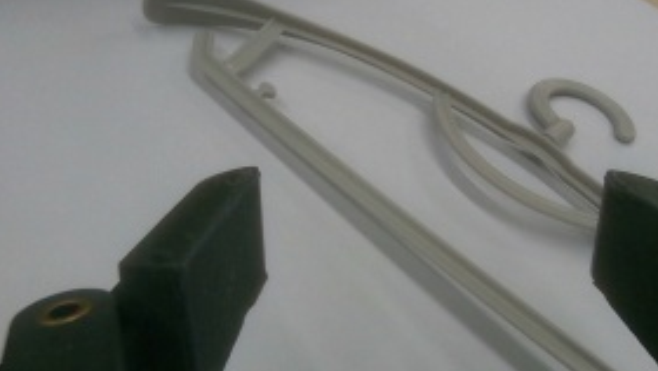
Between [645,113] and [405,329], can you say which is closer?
[405,329]

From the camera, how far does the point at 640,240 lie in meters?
0.08

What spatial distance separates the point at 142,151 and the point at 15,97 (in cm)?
6.7

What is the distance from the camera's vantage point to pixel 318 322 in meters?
0.18

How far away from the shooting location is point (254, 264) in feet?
0.32

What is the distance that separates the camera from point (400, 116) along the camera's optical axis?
0.27 m

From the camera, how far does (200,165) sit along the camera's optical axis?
0.752ft

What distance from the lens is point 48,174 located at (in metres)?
0.22

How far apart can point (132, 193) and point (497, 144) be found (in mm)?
174

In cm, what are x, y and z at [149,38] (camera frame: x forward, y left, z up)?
(28.7, 9.7, 8.1)

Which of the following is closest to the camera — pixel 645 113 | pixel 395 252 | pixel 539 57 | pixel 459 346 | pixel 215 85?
pixel 459 346

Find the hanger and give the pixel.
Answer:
[445,118]

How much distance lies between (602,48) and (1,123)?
0.36 m

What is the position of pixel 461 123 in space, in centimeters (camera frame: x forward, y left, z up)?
(26.9, -7.2, 3.4)

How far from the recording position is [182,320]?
70 millimetres

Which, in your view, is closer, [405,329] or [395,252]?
[405,329]

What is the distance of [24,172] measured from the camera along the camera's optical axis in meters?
0.22

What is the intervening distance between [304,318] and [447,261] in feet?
0.20
